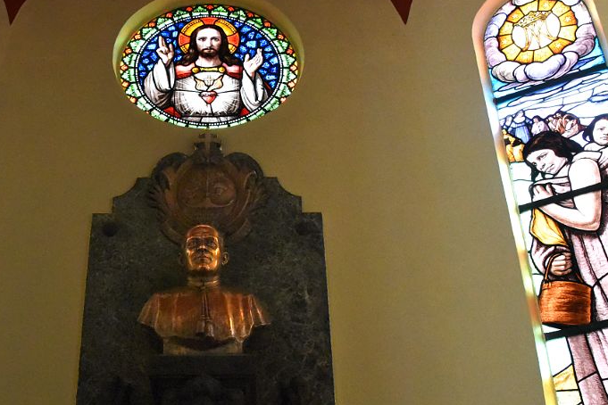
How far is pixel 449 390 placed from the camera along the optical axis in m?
5.37

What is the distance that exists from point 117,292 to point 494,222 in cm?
232

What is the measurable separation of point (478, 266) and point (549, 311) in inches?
18.6

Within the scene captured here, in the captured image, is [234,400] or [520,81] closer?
[234,400]

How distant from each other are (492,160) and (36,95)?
3.10 metres

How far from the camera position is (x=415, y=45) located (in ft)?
22.6

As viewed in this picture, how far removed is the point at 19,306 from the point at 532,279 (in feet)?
10.0

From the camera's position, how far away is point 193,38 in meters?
7.19

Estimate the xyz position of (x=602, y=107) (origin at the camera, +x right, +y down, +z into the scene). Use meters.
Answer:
(1.90, -0.61, 6.33)

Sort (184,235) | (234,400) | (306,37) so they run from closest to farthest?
(234,400)
(184,235)
(306,37)

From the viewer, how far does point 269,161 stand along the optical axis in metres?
6.28

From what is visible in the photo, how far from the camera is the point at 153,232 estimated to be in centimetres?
593

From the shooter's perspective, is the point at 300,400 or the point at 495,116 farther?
the point at 495,116

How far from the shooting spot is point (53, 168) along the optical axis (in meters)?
6.17

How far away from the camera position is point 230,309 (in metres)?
5.31

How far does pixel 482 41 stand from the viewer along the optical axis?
276 inches

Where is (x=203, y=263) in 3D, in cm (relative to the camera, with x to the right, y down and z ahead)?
(-57, 35, 539)

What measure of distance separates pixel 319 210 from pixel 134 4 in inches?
91.3

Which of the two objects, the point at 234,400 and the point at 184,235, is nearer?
the point at 234,400

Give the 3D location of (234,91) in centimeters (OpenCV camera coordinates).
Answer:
(-50, -80, 691)

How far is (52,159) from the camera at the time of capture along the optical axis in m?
6.21

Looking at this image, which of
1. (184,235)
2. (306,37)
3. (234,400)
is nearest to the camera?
(234,400)

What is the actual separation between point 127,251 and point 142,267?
15 cm
